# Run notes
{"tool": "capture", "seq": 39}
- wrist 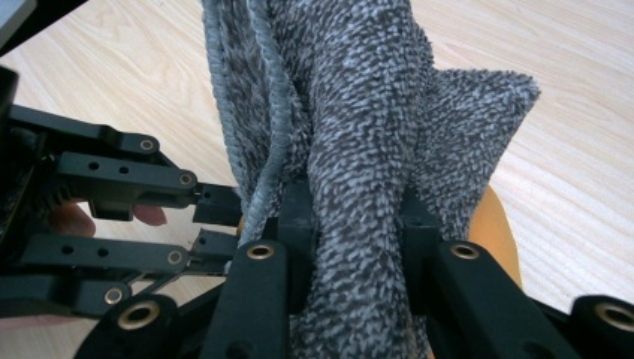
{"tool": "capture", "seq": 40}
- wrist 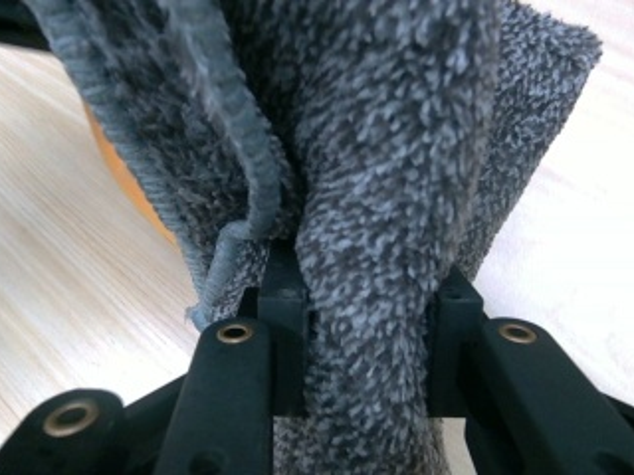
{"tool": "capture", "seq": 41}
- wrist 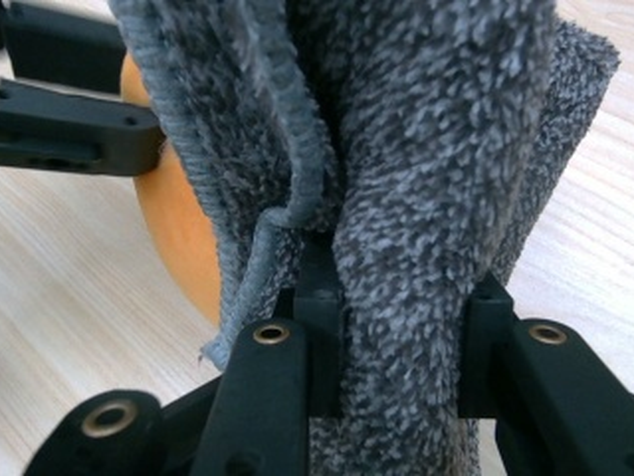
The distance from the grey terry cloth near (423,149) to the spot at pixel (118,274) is 197 mm.
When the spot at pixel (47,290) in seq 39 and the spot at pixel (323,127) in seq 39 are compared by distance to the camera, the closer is the spot at pixel (323,127) in seq 39.
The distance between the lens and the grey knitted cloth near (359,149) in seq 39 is 77 mm.
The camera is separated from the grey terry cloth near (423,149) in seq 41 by 66 mm.
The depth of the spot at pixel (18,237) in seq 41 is 242 mm.
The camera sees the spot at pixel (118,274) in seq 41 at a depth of 222 mm.
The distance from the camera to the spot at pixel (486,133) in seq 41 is 62 mm.
